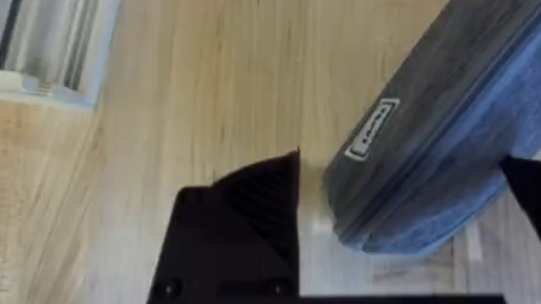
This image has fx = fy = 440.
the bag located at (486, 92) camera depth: 6.6 inches
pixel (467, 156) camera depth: 7.1 inches
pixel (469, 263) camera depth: 9.7 inches
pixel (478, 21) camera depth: 7.4 inches
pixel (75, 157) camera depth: 12.3 inches
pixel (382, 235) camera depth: 7.5 inches
